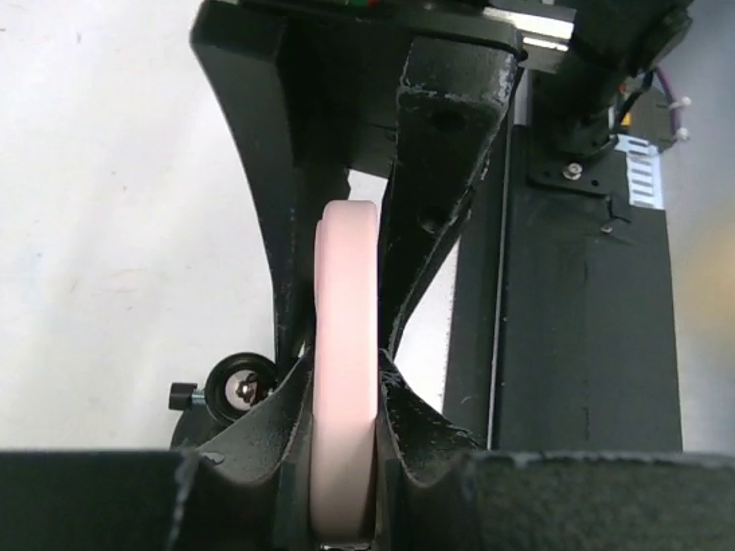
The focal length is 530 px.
The image puts the phone @ 347,358 at a depth of 9.8 centimeters.
The spot at 187,225 has a depth from the camera of 38.9 centimeters.
The spot at 157,501 has a depth from the camera of 3.2 centimeters.
Measured from the camera, the spot at 341,139 is 17.1 centimeters away.
The camera sees the spot at 700,348 at a depth of 39.3 centimeters.
The image puts the spot at 652,160 at a depth of 46.2 centimeters.
